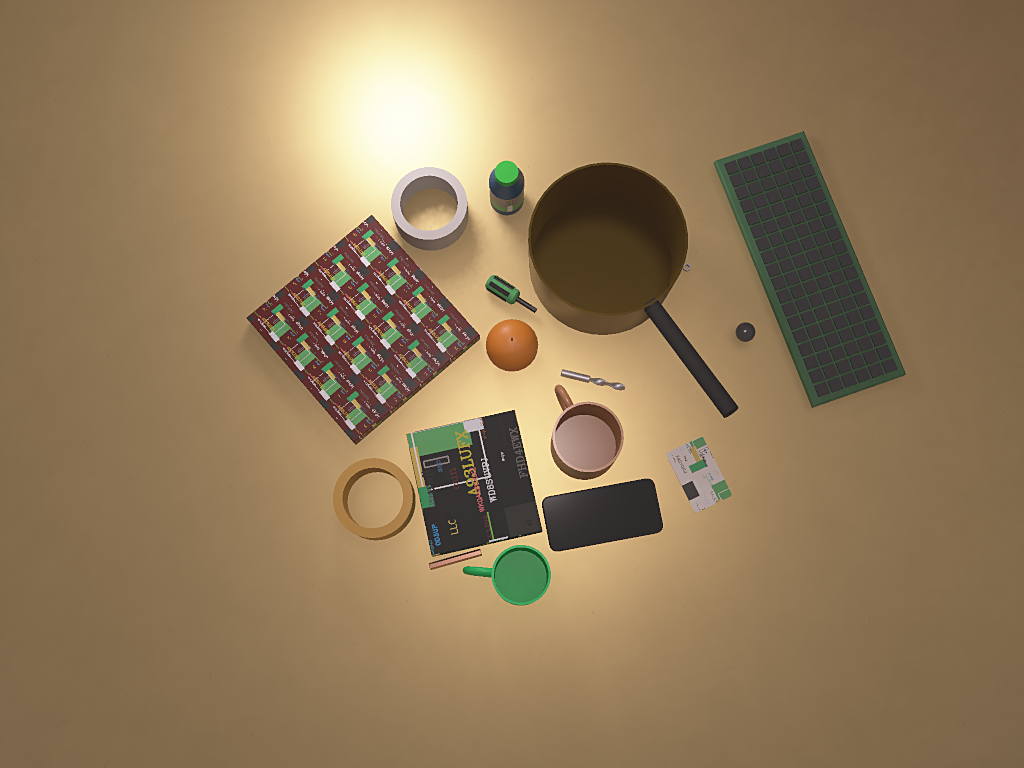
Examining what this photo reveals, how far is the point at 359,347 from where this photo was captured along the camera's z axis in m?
1.566

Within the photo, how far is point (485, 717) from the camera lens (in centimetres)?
150.2

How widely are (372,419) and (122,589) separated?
1.259ft

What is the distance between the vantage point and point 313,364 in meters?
1.562

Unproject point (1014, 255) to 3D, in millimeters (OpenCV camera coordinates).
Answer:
(675, -173, 1616)

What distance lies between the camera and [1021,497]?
155.4 cm

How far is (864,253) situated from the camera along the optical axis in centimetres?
161.7

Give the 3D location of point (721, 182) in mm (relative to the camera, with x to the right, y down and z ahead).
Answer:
(284, -273, 1632)

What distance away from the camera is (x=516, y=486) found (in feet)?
5.013

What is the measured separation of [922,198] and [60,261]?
1.166m

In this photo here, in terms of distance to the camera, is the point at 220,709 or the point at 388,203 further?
the point at 388,203

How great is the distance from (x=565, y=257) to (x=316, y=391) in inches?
14.76

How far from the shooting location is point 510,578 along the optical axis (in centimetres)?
153.1

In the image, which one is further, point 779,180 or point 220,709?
point 779,180

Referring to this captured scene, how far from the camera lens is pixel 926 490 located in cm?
155.6

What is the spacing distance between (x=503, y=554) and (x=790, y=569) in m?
0.373
